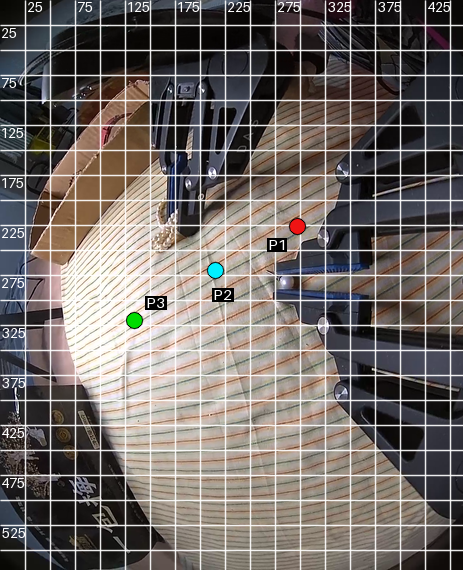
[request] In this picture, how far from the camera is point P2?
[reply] 146 mm or so.
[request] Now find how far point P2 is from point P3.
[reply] My estimate is 84 mm.
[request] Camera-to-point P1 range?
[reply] That's 127 mm.
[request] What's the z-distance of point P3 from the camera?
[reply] The depth is 171 mm.
